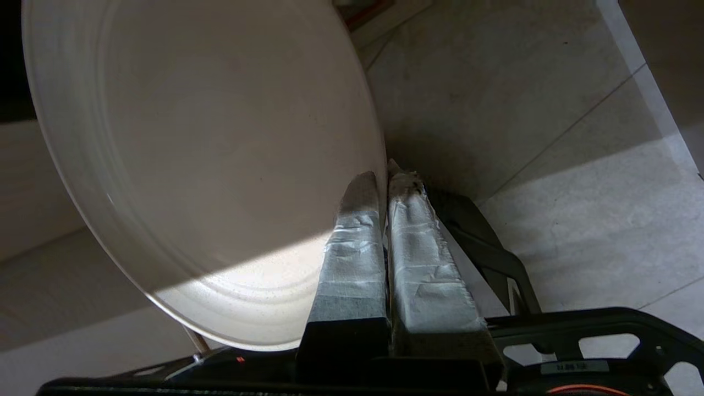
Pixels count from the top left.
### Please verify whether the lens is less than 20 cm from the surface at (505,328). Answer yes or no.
No.

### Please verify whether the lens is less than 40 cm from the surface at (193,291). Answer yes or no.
Yes.

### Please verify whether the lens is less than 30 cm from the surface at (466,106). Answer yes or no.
No.

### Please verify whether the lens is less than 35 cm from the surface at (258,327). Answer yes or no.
Yes.

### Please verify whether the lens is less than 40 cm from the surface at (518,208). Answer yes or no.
No.

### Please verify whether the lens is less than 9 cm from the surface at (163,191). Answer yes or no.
No.

